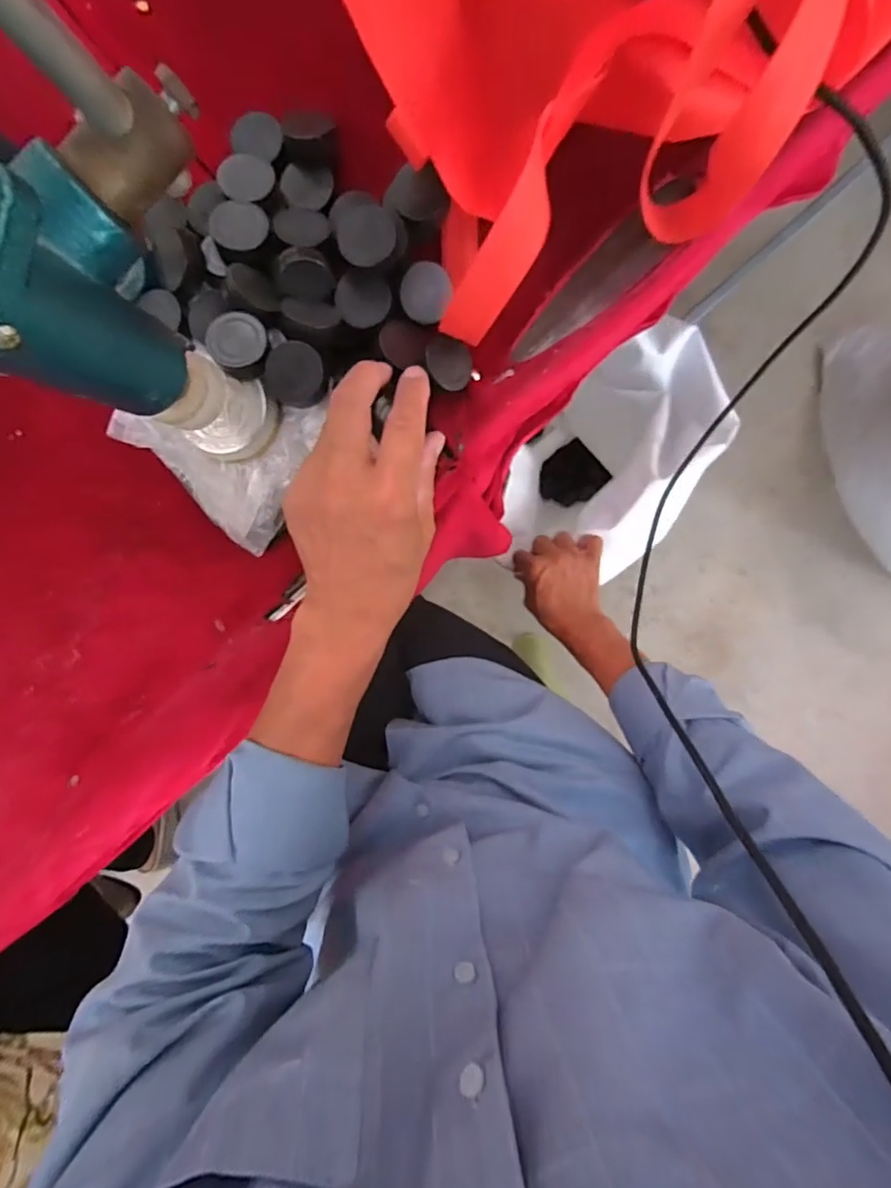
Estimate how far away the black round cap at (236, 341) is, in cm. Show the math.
Edges: (238, 311), (238, 379)
Physical span ≈ 3.8 cm
Span in pixels = 379 - 311 = 68 px
Focal length ≈ 530 px
Distance = focal length × physical span / span in pixels = 530 × 3.8 / 68 = 29.6 cm
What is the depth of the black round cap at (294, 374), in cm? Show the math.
Edges: (294, 340), (295, 408)
Physical span ≈ 3.8 cm
Span in pixels = √((295 - 294)² + (408 - 340)²) = 68 px
Distance = focal length × physical span / span in pixels = 530 × 3.8 / 68 = 29.6 cm
